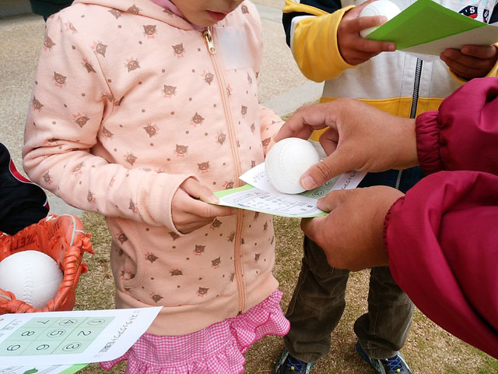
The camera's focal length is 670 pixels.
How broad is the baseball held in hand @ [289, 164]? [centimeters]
about 7 cm
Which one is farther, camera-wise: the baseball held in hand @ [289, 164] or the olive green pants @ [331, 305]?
the olive green pants
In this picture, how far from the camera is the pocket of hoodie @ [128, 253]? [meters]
about 0.93 m
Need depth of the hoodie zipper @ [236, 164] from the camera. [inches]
about 37 in
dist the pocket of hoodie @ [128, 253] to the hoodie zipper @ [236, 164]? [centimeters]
about 19 cm
